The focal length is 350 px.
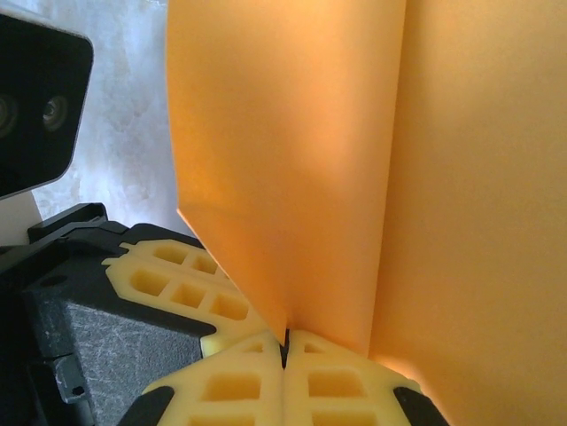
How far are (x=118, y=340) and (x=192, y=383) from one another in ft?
0.089

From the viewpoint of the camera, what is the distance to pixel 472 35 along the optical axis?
68 millimetres

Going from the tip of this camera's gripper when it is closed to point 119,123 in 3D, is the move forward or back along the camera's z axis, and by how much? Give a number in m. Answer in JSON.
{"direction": "forward", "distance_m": 0.110}

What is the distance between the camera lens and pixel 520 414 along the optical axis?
0.073 metres

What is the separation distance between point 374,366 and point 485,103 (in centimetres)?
5.7

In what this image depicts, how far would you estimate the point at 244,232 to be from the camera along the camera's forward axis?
82 millimetres

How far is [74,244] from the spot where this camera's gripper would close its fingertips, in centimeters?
7.0

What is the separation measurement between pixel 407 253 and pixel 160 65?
5.36 inches

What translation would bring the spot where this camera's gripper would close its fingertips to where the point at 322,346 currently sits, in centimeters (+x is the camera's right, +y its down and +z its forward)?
(0.8, -0.6, -1.4)

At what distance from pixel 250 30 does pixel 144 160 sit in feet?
0.447

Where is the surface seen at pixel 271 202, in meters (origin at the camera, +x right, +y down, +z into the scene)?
(-0.003, -0.003, 0.079)

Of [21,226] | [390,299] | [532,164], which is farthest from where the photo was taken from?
[21,226]

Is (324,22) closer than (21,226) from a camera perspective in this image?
Yes

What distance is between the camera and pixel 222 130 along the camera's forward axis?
0.077 m

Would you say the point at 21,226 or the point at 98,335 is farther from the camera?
the point at 21,226

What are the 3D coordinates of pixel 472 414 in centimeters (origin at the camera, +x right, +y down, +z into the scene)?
(4.4, 4.6, 8.1)

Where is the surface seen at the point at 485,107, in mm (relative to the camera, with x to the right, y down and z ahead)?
(40, -22, 69)

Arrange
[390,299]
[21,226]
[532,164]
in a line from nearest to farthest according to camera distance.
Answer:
[532,164]
[390,299]
[21,226]

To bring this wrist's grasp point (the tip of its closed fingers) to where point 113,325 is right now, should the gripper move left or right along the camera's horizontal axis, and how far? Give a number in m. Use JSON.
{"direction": "left", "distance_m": 0.040}

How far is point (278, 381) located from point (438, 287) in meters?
0.043

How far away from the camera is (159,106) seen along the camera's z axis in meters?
0.165

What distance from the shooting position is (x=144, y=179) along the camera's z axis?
191mm

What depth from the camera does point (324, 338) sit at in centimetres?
8.9

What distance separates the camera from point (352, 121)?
0.071 metres

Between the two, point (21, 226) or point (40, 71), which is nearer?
point (40, 71)

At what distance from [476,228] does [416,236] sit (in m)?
0.013

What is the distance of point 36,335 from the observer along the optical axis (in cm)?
8.7
